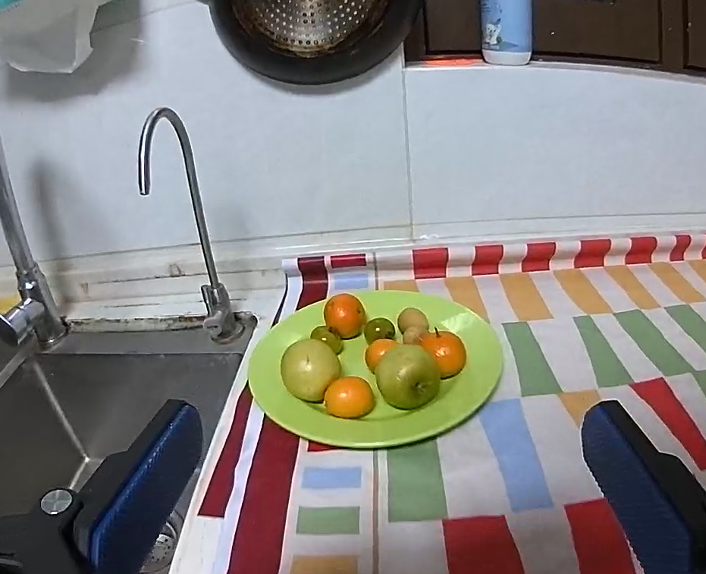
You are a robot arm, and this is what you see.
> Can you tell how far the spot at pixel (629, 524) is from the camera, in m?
0.076
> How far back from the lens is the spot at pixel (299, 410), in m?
0.354
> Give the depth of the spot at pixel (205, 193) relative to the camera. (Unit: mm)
547
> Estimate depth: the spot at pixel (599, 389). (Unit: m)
0.347
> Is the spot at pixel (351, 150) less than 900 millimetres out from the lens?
Yes
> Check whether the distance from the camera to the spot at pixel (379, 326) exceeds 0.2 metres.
Yes
